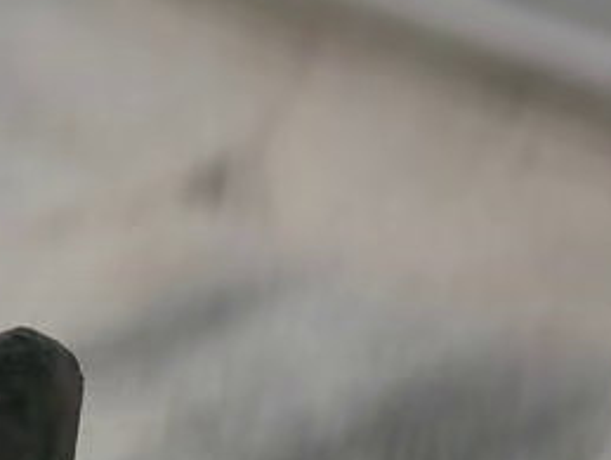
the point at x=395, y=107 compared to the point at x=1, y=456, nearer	The point at x=1, y=456
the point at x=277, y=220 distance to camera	0.760 m
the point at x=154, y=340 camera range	0.704 m
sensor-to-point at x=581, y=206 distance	0.781 m
